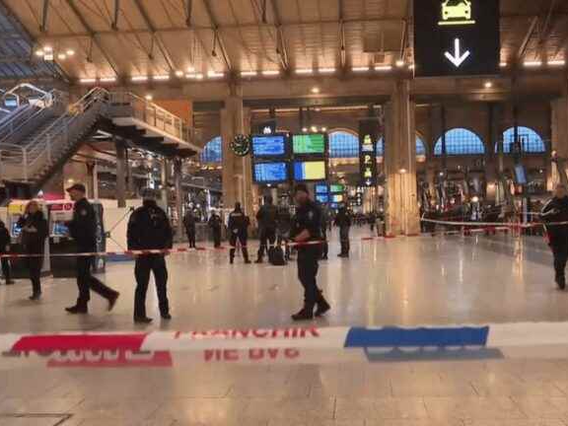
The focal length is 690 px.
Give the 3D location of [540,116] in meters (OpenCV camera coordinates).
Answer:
(21.55, -8.08, 58.41)

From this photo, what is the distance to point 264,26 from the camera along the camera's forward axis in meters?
31.1

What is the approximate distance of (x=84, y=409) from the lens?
4442 mm

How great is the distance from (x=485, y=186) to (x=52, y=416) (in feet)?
142

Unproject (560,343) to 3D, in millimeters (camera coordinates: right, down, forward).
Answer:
(1629, 770, 4103)

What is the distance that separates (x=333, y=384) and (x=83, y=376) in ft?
6.33

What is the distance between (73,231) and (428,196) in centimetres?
3505

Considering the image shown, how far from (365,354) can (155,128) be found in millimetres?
22437

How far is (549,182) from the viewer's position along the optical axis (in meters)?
51.5

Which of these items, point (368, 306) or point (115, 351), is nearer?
point (115, 351)

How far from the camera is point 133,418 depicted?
4245 millimetres

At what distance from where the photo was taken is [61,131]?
1992 cm

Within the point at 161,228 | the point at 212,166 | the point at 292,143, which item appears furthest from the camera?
the point at 212,166

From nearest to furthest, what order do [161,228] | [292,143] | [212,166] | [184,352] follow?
[184,352], [161,228], [292,143], [212,166]

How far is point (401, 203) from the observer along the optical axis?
36761mm

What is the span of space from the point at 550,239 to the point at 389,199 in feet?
89.4

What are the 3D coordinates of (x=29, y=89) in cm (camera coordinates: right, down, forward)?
(-928, -451, 2462)

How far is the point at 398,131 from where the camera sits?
36629mm

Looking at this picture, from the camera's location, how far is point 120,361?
4506mm

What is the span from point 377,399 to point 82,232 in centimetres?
522

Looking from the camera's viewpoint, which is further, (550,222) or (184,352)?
(550,222)

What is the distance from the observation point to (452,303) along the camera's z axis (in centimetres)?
881

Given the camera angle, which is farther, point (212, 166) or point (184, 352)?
point (212, 166)
